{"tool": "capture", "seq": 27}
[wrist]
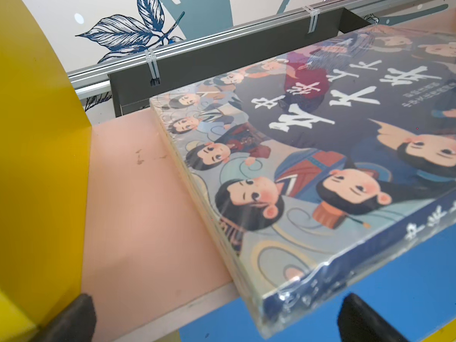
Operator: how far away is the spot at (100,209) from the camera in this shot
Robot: Around 5.9 in.
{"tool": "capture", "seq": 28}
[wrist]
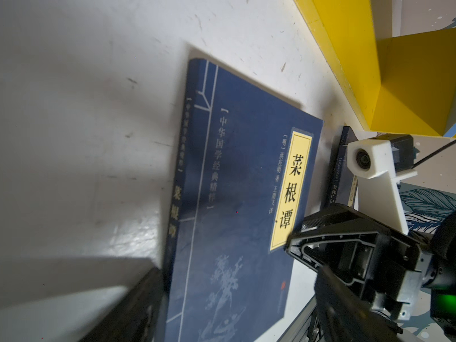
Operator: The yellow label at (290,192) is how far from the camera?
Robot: Around 6.3 in.
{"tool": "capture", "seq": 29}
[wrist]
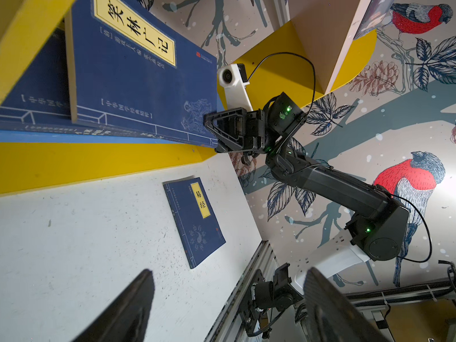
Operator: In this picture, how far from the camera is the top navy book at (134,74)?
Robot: Around 6.9 in.
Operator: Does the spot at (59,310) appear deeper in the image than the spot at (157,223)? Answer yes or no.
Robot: No.
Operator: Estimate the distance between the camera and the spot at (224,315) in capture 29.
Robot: Around 18.3 in.
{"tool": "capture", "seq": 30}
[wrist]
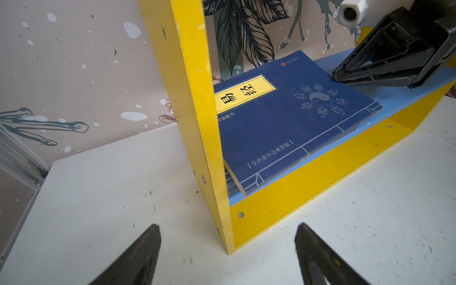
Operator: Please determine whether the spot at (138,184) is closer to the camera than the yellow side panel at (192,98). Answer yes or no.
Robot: No.
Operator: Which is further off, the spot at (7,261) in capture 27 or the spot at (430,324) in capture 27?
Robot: The spot at (430,324) in capture 27.
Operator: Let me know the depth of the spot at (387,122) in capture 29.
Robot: Around 26.1 in.
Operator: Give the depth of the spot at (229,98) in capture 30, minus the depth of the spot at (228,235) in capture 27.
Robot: 4.4 in.
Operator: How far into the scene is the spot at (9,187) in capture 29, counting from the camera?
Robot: Around 8.6 in.
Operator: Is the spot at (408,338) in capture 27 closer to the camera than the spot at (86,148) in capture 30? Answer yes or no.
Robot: Yes.
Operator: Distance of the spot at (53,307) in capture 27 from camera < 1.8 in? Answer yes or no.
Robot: No.
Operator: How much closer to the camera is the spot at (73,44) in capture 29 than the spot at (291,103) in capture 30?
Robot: 2.1 in.
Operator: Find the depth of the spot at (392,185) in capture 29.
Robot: Around 26.6 in.
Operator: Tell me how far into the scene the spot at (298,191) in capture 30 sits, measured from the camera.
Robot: Around 11.6 in.
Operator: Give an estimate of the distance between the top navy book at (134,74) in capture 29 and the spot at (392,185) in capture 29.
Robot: Around 33.2 in.
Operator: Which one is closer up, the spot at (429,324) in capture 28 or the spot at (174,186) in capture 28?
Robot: The spot at (174,186) in capture 28.
